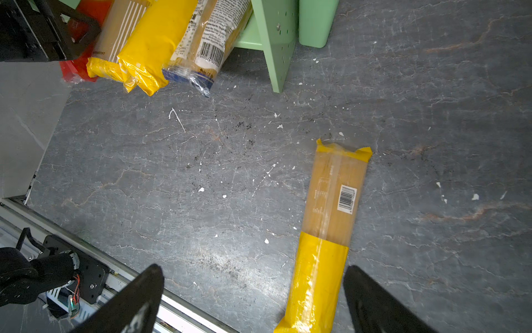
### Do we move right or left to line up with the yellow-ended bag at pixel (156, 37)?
left

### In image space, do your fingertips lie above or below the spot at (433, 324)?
above

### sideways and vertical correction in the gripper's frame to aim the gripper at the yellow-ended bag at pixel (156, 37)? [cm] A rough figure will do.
14 centimeters to the left and 12 centimeters up

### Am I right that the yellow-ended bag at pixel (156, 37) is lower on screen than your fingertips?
no

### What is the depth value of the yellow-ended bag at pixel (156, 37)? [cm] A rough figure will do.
25 centimeters

